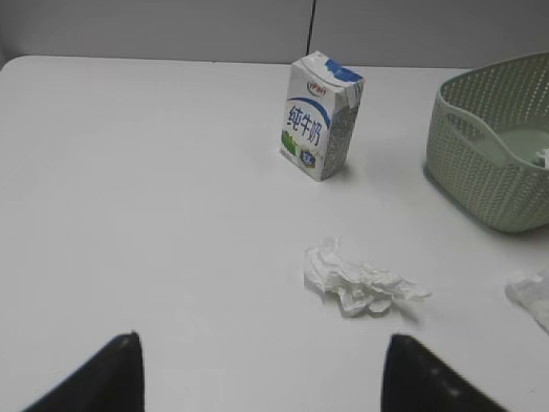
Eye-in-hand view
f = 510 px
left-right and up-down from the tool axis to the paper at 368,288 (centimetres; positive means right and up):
8.5, -10.6
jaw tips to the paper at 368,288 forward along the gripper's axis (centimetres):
24.9
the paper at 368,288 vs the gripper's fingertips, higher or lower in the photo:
higher
